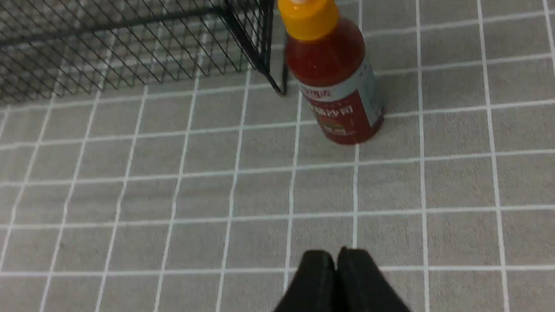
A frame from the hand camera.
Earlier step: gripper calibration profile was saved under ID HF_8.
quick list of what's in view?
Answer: bottle, black wire rack, tiled surface, gripper tips
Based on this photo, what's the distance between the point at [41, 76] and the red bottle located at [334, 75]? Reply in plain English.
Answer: Close to 352 mm.
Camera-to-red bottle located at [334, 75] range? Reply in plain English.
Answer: Its depth is about 338 mm.
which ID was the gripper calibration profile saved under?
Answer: HF_8
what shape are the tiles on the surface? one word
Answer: square
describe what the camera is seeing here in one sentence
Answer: A red bottle with a yellow-orange cap stands on a grey tiled surface next to a black wire mesh rack, with dark gripper tips at the bottom edge.
